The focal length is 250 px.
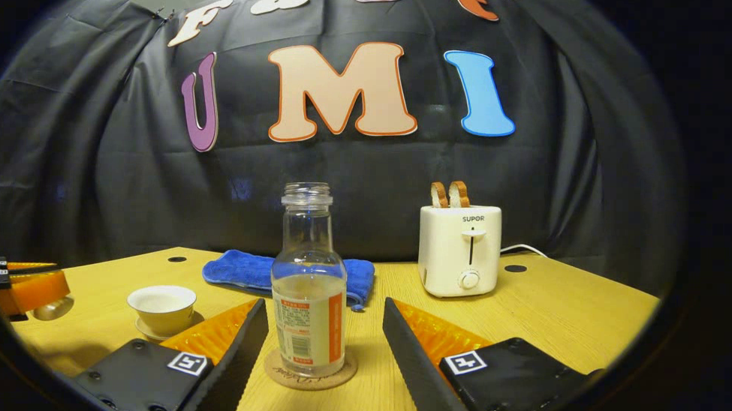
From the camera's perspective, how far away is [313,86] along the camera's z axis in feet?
1.896

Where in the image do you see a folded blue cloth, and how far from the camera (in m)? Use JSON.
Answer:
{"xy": [262, 271], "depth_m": 0.434}

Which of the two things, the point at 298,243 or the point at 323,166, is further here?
the point at 323,166

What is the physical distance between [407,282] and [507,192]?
0.383 meters

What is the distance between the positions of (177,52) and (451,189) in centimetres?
121.0

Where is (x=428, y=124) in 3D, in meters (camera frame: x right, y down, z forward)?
(0.171, -0.238, 0.589)

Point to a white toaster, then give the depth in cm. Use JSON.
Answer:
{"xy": [459, 250], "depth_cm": 37.8}

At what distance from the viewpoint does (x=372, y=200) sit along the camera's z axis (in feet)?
2.038

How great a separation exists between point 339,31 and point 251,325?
835 mm

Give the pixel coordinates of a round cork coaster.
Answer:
[309,382]

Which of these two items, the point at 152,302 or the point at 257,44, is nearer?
the point at 152,302

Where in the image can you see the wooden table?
(553, 313)

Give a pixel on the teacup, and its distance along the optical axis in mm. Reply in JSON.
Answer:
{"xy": [161, 306], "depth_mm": 183}

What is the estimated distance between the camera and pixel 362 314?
35.2 cm

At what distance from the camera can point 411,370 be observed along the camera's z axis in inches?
3.40

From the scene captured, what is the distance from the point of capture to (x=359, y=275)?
0.448 m

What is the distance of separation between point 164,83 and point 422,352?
3.876 ft

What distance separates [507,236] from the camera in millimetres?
599

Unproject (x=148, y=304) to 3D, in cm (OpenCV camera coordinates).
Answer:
(-24.6, 13.9, 16.9)

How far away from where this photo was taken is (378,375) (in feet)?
0.635

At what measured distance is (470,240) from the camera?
1.219 ft
